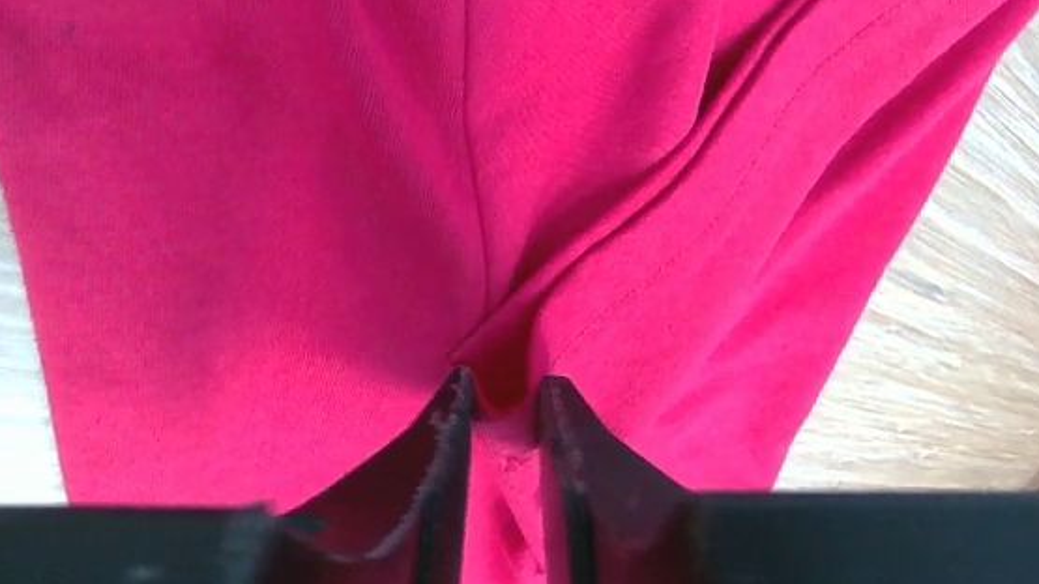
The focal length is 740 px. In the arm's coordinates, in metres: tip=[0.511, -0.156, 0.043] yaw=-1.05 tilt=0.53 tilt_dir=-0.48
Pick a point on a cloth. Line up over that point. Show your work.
Cloth: at (364, 118)
Going straight down, the gripper lands at: (492, 362)
Offset right in the picture ≈ -0.018 m
Offset up in the picture ≈ 0.053 m
Picture right, in the arm's axes = (cos(yaw), sin(yaw)) = (cos(-1.05), sin(-1.05)) = (0.498, -0.867)
Picture up, in the arm's axes = (-sin(yaw), cos(yaw)) = (0.867, 0.498)
Move = offset right × picture right + offset up × picture up = -0.018 × (0.498, -0.867) + 0.053 × (0.867, 0.498) = (0.037, 0.042) m
Target = tip + move = (0.511, -0.156) + (0.037, 0.042) = (0.548, -0.114) m
Distance to move = √(0.037² + 0.042²) = 0.056 m
Lined up before moving (within 0.02 m)? 0.056 ≥ 0.02, so no
